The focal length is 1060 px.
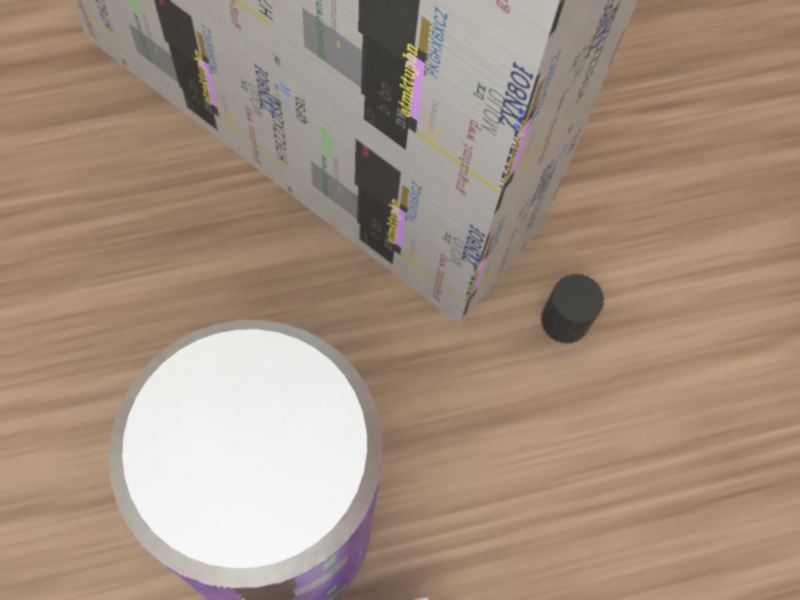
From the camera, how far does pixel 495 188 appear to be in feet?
0.969

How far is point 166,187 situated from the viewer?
0.412 m

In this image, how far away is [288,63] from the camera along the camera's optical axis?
323 millimetres

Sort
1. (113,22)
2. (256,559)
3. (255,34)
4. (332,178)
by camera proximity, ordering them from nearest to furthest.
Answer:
(256,559) < (255,34) < (332,178) < (113,22)

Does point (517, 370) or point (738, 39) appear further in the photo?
point (738, 39)

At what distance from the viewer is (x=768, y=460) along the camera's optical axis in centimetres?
38.5

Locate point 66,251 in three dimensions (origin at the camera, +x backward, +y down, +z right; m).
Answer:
(-0.400, -0.018, -0.126)

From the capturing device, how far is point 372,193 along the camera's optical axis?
0.357 meters

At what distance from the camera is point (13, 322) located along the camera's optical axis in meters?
0.389

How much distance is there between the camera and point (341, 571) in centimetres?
29.7

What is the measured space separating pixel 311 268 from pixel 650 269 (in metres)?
0.130

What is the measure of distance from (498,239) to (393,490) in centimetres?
9.8

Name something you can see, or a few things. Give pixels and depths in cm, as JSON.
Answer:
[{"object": "cap", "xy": [572, 308], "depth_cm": 37.7}]

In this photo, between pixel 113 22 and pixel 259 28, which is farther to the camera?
pixel 113 22

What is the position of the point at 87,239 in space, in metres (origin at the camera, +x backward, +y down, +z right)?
(-0.402, -0.023, -0.118)

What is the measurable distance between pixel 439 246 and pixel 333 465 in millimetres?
119

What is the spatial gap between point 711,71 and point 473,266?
16.6 centimetres

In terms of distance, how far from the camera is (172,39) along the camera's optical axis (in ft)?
1.219
